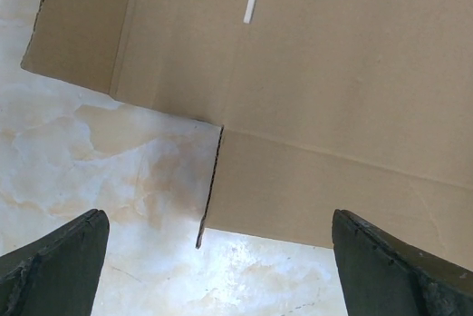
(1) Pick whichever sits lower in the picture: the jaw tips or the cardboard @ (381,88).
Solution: the jaw tips
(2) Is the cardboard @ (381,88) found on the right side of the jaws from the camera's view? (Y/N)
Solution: Y
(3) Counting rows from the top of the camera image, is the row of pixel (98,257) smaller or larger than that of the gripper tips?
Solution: larger
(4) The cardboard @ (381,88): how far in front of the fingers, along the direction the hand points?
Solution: about 121 millimetres
